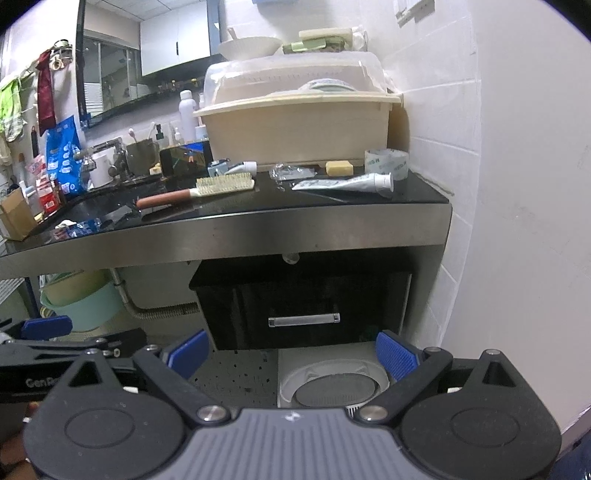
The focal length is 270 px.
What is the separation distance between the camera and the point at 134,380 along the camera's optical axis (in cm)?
7.6

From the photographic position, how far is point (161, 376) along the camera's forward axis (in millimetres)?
69

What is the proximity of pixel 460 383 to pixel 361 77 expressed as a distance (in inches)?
25.23

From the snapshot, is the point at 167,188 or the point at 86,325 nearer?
the point at 167,188

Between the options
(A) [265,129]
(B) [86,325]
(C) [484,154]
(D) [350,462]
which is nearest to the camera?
(D) [350,462]

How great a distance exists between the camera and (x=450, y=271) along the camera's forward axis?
40.3cm

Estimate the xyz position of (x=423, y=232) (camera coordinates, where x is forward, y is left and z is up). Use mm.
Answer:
(399, -205, 59)

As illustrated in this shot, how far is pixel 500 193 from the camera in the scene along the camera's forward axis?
0.25m

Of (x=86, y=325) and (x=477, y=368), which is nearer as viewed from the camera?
(x=477, y=368)

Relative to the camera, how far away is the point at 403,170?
449 mm

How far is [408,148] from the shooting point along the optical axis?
51.5 centimetres

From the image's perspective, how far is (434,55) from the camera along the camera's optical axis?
298 mm

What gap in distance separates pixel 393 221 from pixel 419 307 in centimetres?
25.3

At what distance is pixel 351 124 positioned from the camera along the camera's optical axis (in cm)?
49.9

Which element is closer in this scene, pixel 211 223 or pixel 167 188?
pixel 211 223

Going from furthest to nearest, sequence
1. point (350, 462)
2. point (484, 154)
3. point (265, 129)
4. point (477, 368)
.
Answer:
1. point (265, 129)
2. point (484, 154)
3. point (477, 368)
4. point (350, 462)

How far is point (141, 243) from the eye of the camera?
405 millimetres

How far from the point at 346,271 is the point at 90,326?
867 millimetres

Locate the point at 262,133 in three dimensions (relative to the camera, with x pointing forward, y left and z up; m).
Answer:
(0.513, 0.065, 0.280)

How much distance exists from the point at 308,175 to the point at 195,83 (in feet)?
1.88

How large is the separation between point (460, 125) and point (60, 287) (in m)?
1.10

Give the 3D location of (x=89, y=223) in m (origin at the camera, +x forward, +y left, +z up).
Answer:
(0.445, 0.419, 0.094)

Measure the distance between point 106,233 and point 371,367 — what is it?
26.28 inches
